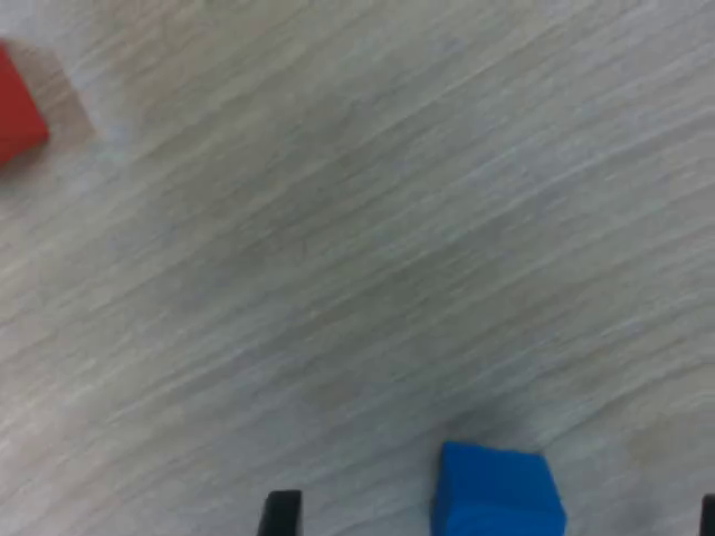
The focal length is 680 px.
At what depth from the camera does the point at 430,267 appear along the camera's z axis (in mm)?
162

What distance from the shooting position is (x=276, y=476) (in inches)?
7.06

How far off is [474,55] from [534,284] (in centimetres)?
5.4

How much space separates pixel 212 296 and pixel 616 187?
3.85 inches

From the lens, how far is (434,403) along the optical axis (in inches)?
6.70

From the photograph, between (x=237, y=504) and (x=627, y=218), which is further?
(x=237, y=504)

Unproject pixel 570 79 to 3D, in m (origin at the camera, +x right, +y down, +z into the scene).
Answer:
(0.046, -0.041, 0.148)

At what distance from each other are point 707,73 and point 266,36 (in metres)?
0.095

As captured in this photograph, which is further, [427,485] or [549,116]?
[427,485]

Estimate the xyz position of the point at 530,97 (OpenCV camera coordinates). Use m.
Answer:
(0.038, -0.038, 0.150)

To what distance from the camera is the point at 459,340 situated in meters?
0.165

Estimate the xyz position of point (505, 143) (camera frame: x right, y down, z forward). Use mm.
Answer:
(33, -28, 153)

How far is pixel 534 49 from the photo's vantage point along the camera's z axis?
0.484 ft

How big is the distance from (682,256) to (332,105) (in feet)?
0.282

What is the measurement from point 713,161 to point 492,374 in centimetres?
6.8

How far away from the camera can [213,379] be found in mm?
174

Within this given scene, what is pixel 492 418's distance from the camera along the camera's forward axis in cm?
17.0

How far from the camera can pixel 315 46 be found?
0.151 m

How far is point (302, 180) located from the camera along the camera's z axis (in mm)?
159
